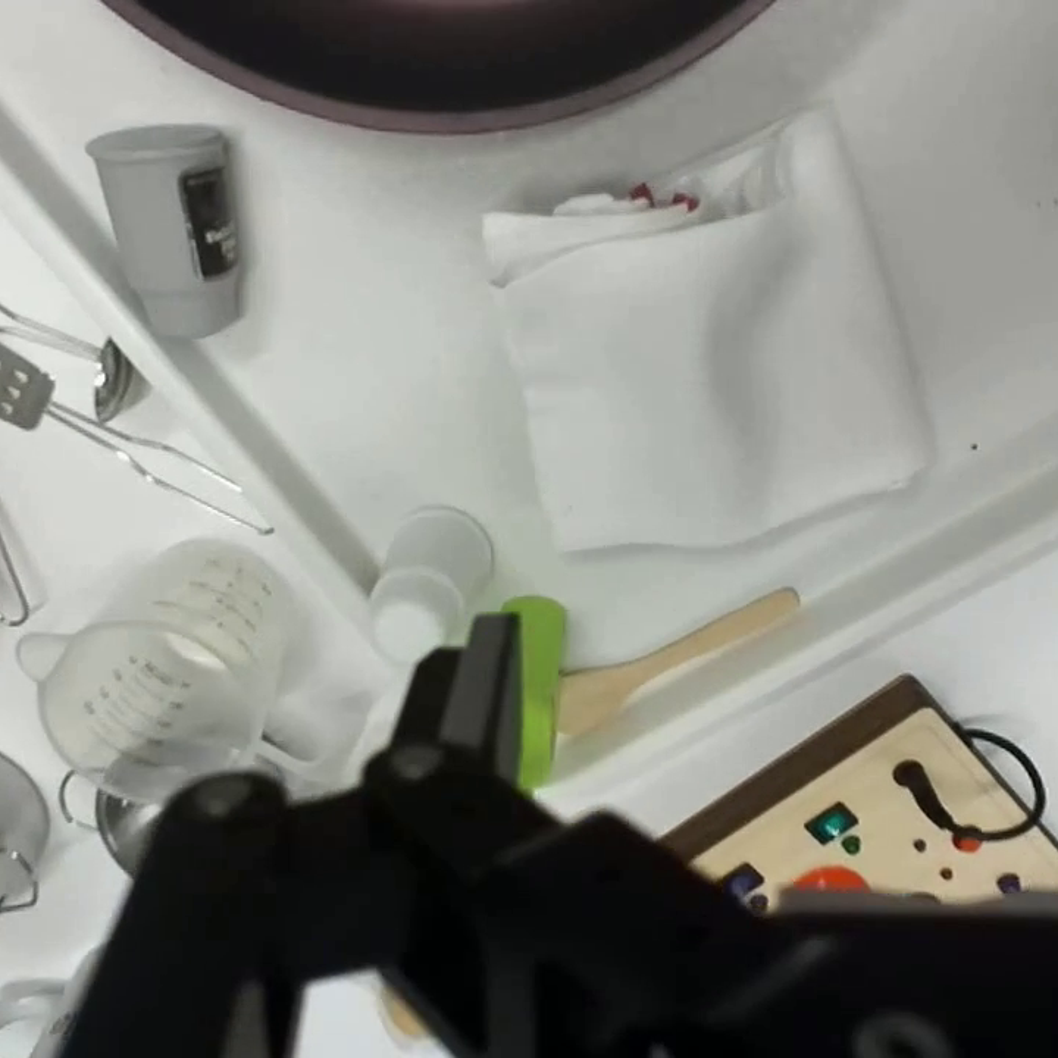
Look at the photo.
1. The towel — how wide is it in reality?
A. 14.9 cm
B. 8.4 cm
A
